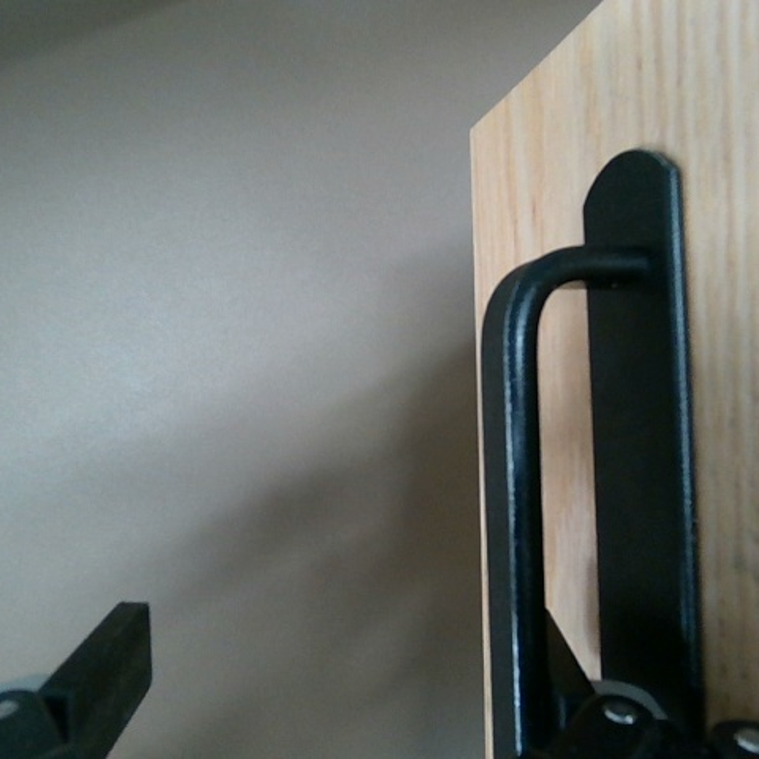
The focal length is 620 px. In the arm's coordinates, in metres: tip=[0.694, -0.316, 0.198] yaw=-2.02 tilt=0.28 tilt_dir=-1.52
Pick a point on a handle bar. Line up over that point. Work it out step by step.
Handle bar: at (506, 475)
Where the gripper would land: (264, 470)
Error right in the image ≈ 0.024 m
Error up in the image ≈ 0.037 m
Image right, in the arm's axes = (cos(yaw), sin(yaw)) = (cos(-2.02), sin(-2.02)) = (-0.434, -0.901)
Image up, in the arm's axes = (-sin(yaw), cos(yaw)) = (0.901, -0.434)
Move = error right × image right + error up × image up = 0.024 × (-0.434, -0.901) + 0.037 × (0.901, -0.434) = (0.023, -0.038) m
Goal = tip + move = (0.694, -0.316) + (0.023, -0.038) = (0.717, -0.354) m
Length of the move = √(0.023² + (-0.038)²) = 0.044 m
Lined up already (within 0.02 m)? 0.044 ≥ 0.02, so no
